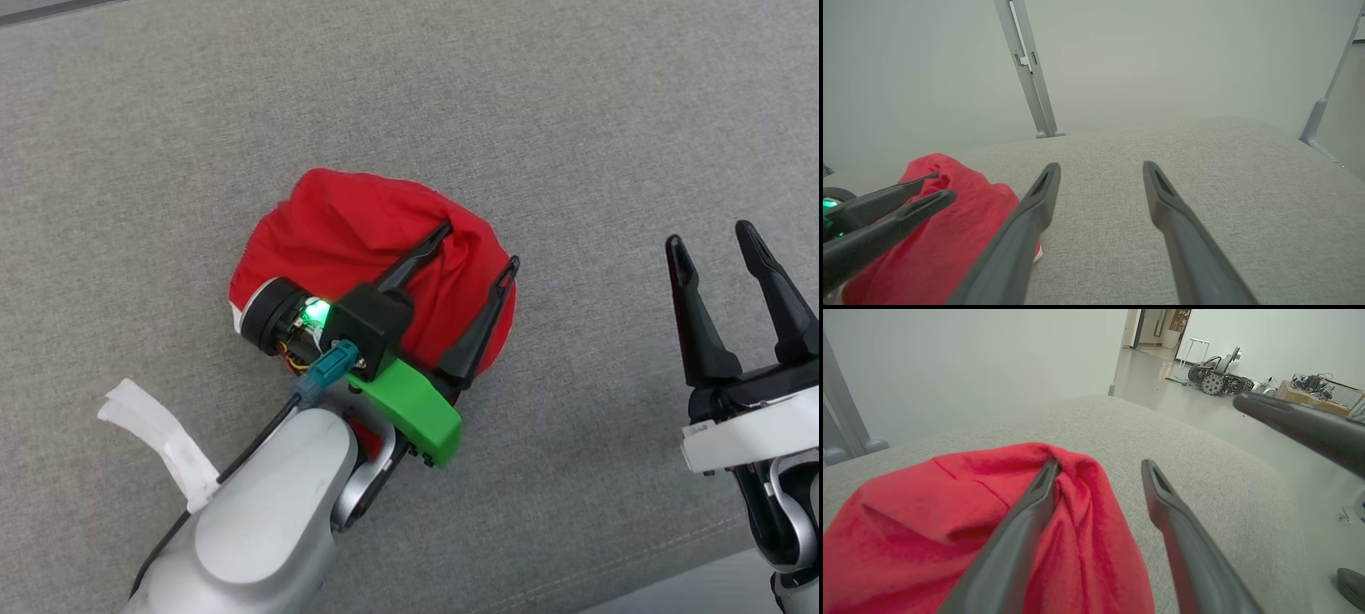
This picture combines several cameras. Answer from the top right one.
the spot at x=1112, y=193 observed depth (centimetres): 26.6
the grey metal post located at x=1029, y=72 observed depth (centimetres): 63.7
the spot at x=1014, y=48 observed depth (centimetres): 60.3
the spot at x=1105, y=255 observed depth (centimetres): 20.1
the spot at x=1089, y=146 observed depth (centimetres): 38.3
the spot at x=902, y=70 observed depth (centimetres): 63.2
